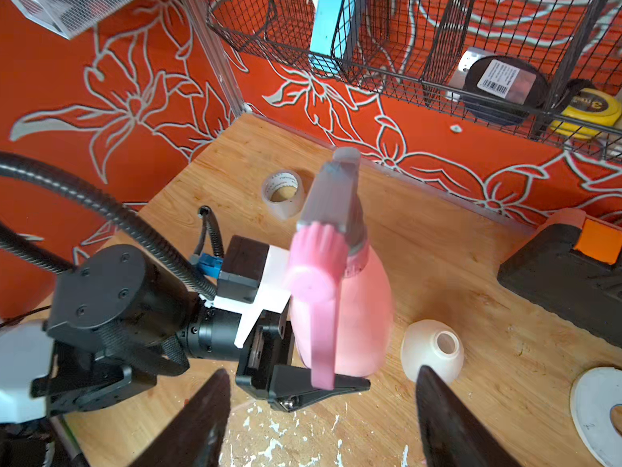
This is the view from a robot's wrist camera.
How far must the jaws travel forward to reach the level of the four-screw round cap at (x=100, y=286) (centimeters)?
7.8 centimeters
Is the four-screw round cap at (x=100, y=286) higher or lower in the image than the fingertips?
Higher
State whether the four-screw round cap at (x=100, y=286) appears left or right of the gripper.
Left
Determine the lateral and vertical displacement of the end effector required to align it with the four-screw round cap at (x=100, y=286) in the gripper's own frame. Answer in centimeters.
14.9 centimeters to the left / 2.2 centimeters down
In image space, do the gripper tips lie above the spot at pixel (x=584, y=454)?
Yes
